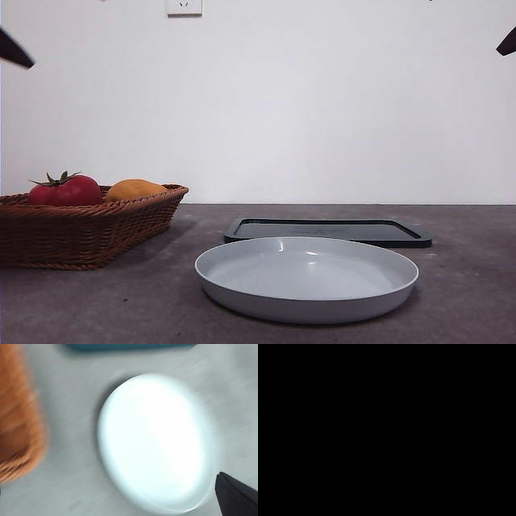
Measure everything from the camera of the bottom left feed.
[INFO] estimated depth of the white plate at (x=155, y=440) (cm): 40.3
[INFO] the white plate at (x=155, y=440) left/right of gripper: right
